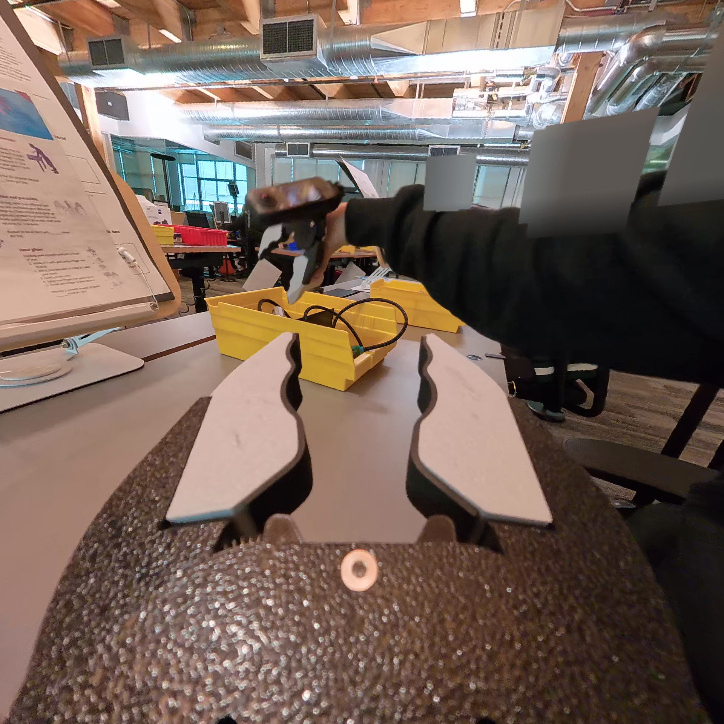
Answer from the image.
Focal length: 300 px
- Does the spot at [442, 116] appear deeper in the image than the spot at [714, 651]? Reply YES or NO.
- YES
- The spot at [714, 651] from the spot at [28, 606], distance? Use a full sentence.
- The spot at [28, 606] lies at a distance from the spot at [714, 651] of about 448 mm.
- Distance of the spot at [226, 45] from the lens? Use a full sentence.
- From where the picture was taken, the spot at [226, 45] is about 3440 mm away.
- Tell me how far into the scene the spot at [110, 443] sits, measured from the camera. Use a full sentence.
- In camera coordinates, the spot at [110, 443] has a depth of 324 mm.
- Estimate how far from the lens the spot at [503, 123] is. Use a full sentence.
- Seen from the camera, the spot at [503, 123] lies at a depth of 4950 mm.
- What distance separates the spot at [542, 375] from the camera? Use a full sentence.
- Judging by eye, the spot at [542, 375] is 1124 mm from the camera.
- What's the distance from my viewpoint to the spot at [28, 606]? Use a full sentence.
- From the viewpoint of this photo, the spot at [28, 606] is 186 mm away.
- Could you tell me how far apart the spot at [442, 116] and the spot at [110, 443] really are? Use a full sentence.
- The distance from the spot at [442, 116] to the spot at [110, 443] is 6231 mm.
